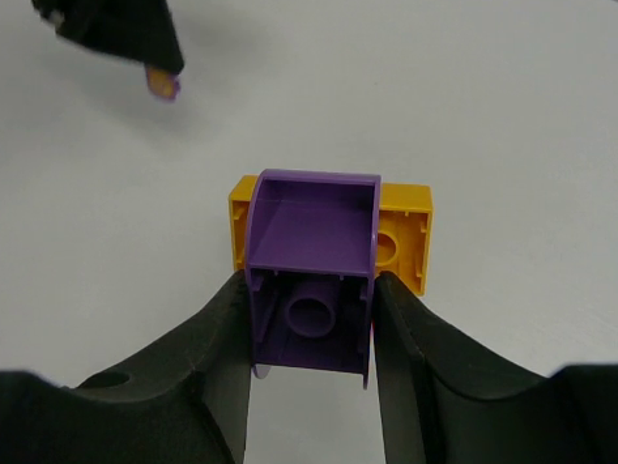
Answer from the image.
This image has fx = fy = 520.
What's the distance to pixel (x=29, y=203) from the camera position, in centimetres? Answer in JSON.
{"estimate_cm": 48.0}

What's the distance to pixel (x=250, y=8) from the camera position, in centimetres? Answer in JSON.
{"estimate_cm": 51.0}

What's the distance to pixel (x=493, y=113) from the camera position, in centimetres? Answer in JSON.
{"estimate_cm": 43.0}

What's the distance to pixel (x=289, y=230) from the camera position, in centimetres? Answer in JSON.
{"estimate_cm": 13.4}

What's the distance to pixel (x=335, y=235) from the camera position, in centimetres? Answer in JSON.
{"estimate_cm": 13.1}

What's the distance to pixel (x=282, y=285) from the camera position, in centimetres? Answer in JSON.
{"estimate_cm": 14.1}

